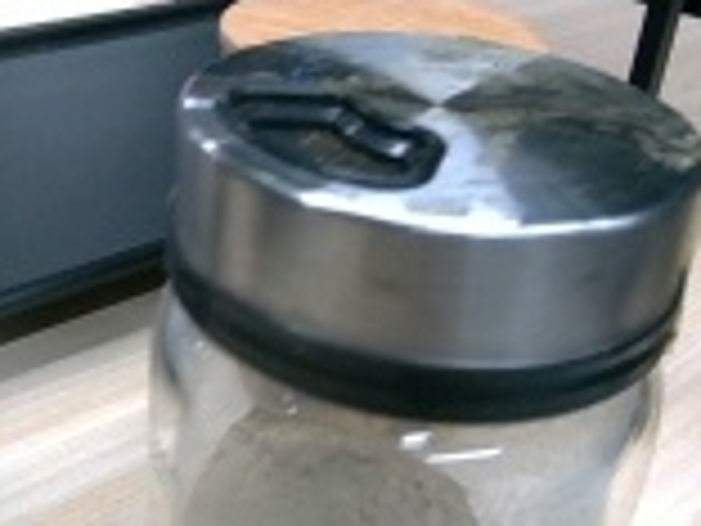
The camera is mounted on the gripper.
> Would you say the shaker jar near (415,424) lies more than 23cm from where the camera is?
No
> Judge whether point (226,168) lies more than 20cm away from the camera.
No
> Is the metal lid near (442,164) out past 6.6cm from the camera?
Yes
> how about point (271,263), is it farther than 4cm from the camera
Yes
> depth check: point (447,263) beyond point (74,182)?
No
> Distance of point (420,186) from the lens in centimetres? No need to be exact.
Around 10cm
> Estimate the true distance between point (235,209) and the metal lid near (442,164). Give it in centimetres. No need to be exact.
Around 2cm
